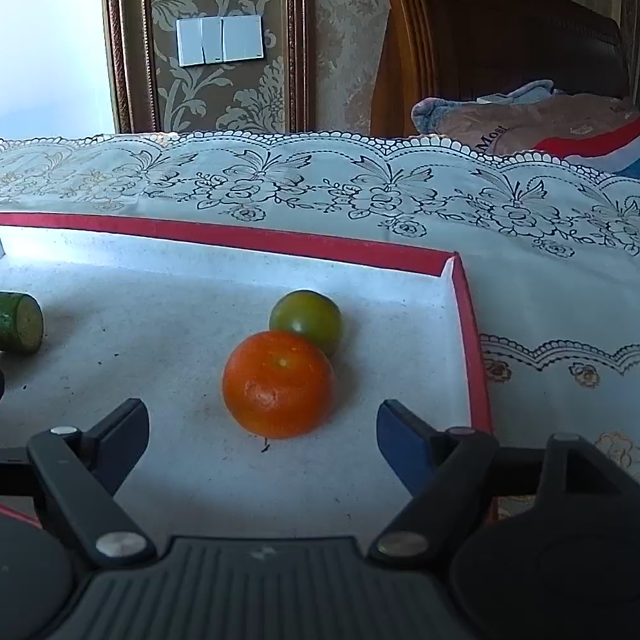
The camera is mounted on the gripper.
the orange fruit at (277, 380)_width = 43 millimeters
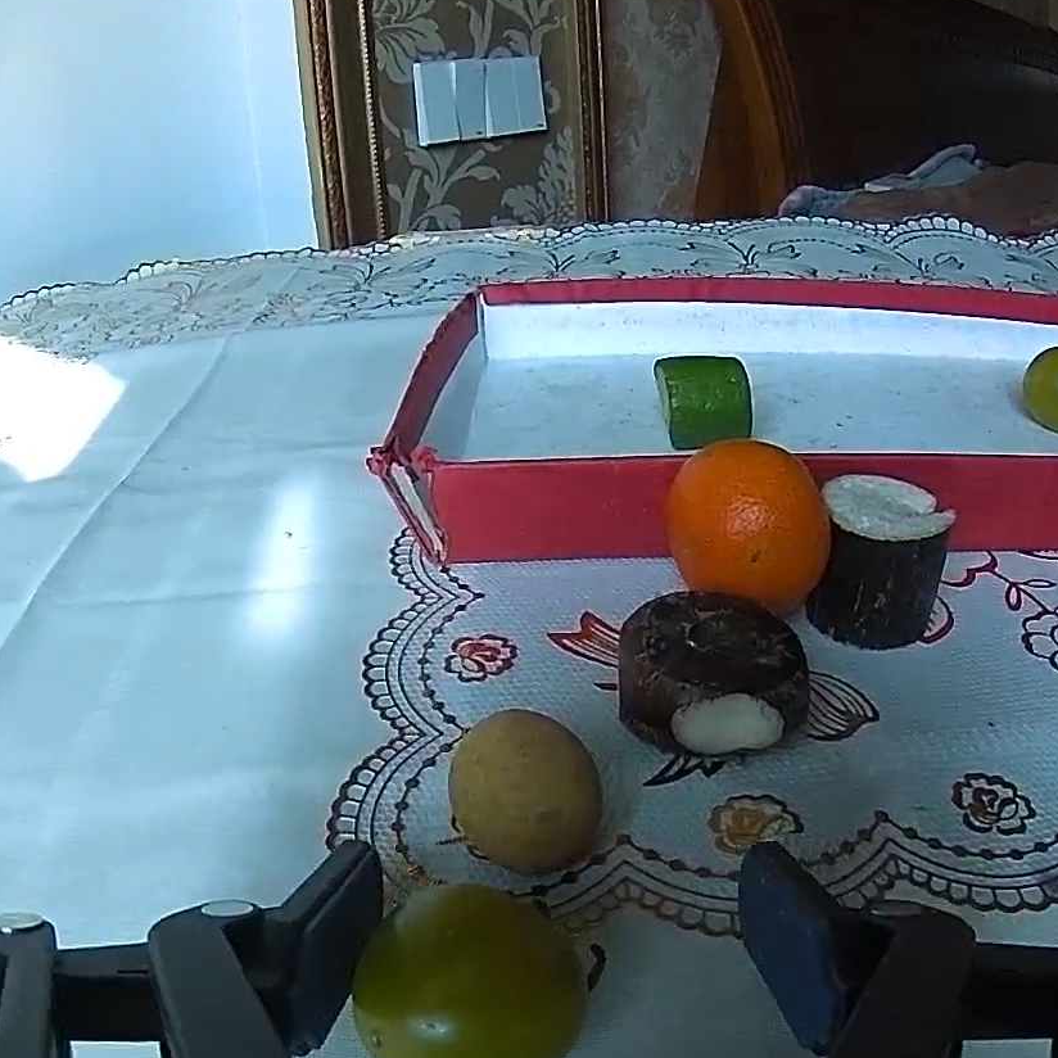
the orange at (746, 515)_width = 39 millimeters
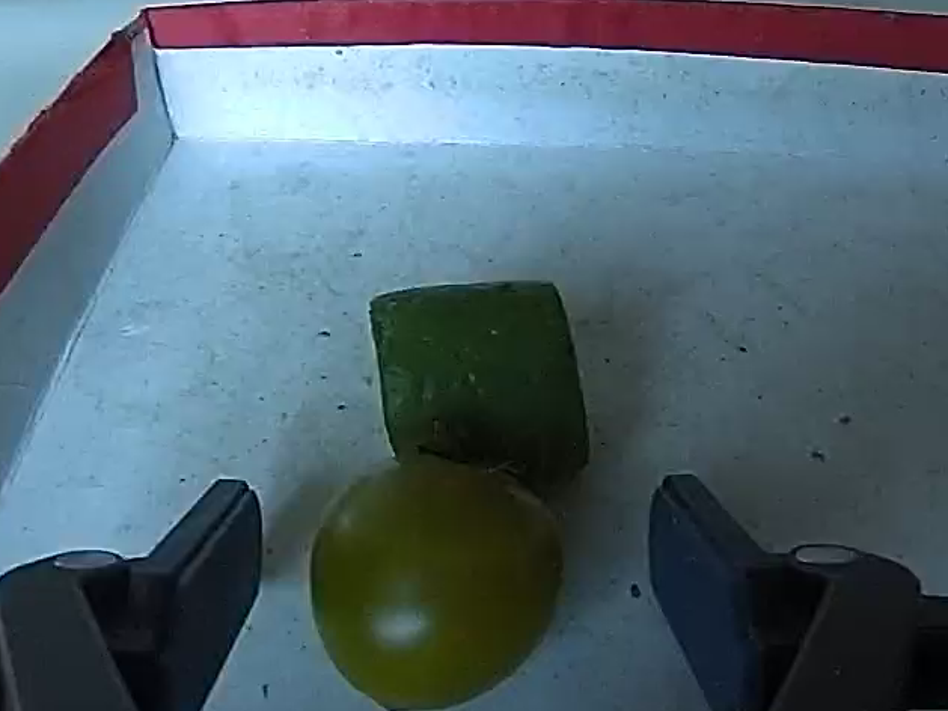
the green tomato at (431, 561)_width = 32 millimeters
